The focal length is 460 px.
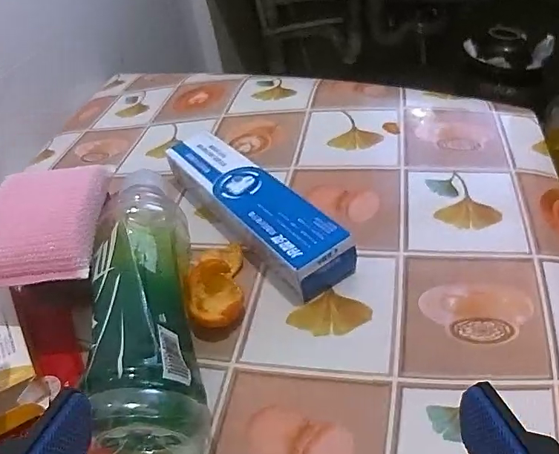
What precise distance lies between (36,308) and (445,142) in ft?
1.24

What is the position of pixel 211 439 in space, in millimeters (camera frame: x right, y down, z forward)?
(-38, 117, 233)

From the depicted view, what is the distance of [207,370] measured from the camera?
26.8 centimetres

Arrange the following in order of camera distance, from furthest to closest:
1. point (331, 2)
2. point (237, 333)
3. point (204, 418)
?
1. point (331, 2)
2. point (237, 333)
3. point (204, 418)

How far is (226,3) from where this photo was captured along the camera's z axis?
1188 millimetres

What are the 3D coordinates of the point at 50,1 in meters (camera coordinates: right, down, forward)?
(-0.341, -0.350, 0.570)

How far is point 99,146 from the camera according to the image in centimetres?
50.9

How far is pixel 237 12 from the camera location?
1.28 m

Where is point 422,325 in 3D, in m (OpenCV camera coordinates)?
(0.088, 0.059, 0.267)

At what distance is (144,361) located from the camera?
8.11 inches

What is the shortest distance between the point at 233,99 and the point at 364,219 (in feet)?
0.86

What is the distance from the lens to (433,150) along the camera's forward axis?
0.39 meters

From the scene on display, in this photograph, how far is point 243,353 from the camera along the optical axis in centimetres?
27.4

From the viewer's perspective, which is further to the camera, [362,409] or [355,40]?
[355,40]

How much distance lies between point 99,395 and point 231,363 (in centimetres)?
9.7

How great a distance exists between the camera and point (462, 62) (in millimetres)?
1072

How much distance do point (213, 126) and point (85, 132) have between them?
0.612 feet

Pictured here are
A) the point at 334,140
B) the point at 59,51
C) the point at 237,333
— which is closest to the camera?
the point at 237,333

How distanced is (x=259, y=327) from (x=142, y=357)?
0.10 metres

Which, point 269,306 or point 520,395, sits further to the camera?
point 269,306

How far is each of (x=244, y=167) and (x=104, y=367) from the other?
0.670ft

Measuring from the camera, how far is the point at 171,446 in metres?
0.21

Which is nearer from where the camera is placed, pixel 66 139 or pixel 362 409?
pixel 362 409
